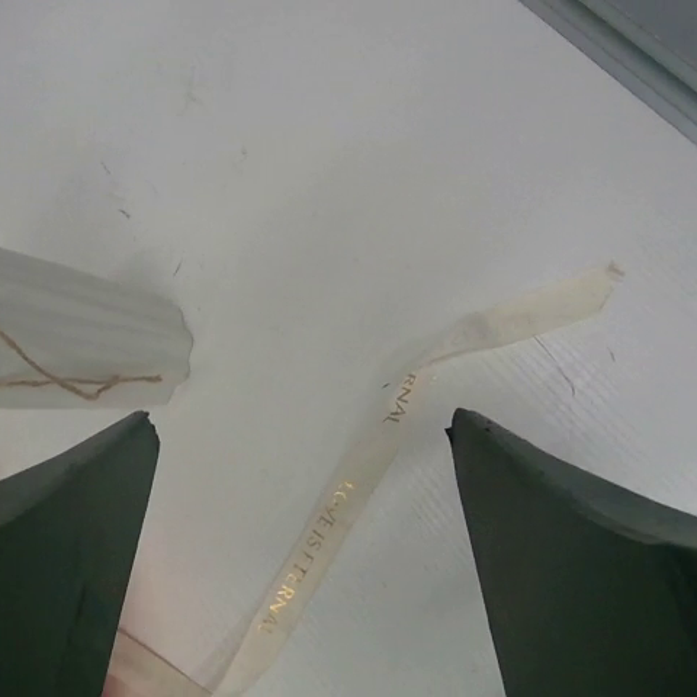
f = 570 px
**What is the depth gap between the gripper fingertips and the cream ribbon at pixel (x=556, y=305), along the approach direction only (cm)? Format: JSON**
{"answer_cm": 14.8}

**Checking alignment with the cream ribbon at pixel (x=556, y=305): does the arm go left or right? Format: JSON**
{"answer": "right"}

